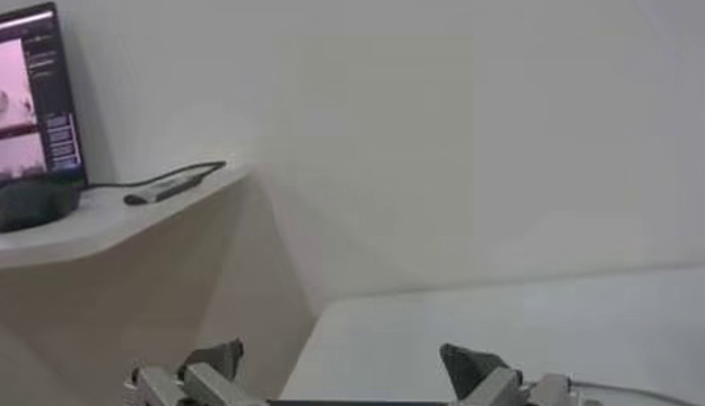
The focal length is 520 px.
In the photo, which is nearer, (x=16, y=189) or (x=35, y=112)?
(x=16, y=189)

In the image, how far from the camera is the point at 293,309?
2.420 ft

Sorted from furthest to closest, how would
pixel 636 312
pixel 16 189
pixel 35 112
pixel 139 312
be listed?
pixel 139 312
pixel 35 112
pixel 636 312
pixel 16 189

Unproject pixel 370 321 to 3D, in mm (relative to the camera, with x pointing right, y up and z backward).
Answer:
(21, -145, -630)

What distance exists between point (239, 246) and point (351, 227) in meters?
0.165

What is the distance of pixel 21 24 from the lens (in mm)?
681

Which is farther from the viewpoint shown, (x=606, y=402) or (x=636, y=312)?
(x=636, y=312)

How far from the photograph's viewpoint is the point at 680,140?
0.611 metres

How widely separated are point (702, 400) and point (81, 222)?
1.701ft

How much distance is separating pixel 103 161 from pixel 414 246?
1.522 ft

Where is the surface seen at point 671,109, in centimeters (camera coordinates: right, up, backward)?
(36.0, 10.5, -60.7)

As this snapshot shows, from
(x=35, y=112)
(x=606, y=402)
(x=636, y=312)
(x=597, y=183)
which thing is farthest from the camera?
(x=35, y=112)

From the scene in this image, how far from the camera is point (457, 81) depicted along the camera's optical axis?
638 millimetres

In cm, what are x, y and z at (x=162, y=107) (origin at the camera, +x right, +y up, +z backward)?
(-26.3, 13.1, -70.8)

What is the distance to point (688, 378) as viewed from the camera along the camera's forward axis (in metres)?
0.429

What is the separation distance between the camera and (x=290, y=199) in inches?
27.76

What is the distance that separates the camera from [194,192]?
510 millimetres

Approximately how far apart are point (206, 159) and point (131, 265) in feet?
0.692

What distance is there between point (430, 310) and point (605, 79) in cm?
33.5

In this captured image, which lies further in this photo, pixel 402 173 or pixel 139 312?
pixel 139 312

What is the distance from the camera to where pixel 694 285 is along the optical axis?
580mm

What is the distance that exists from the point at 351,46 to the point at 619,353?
0.446m

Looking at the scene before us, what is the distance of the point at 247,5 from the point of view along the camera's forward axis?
0.660 meters
